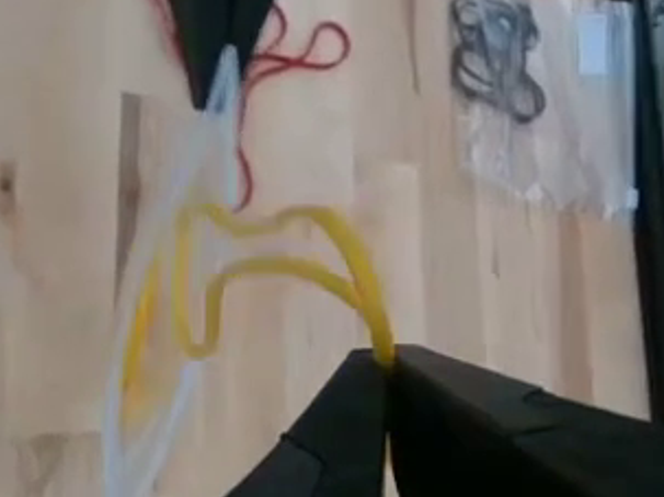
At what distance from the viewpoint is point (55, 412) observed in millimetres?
312

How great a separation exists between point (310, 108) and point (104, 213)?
5.19 inches

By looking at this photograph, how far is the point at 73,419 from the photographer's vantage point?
1.032 feet

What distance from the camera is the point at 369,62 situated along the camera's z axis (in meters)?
0.427

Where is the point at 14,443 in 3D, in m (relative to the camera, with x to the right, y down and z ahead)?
(-0.137, 0.084, 0.301)

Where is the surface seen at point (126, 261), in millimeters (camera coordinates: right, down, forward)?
(-99, 6, 338)

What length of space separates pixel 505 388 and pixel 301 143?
1.066 ft

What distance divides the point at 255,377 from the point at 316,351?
0.123 feet

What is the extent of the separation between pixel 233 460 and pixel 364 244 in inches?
5.43

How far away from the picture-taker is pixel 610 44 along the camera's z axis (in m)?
0.516

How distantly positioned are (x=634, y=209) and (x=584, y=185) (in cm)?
4.9

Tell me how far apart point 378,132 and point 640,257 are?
0.731 feet

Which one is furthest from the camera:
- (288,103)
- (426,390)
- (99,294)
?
(288,103)

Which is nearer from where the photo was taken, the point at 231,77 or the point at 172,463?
the point at 231,77

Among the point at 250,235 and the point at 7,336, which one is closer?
the point at 7,336

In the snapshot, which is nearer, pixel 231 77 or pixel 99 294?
pixel 231 77

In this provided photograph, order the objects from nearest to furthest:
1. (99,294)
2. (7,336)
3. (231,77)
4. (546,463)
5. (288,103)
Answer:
(546,463) → (231,77) → (7,336) → (99,294) → (288,103)

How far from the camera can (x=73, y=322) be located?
1.056 ft

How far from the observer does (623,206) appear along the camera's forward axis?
504 mm

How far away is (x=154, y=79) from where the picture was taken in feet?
1.184

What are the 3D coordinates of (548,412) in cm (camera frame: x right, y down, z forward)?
(2.2, 1.7, 7.2)

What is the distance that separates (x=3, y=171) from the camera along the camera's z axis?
31.9 cm

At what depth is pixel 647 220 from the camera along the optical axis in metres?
0.507
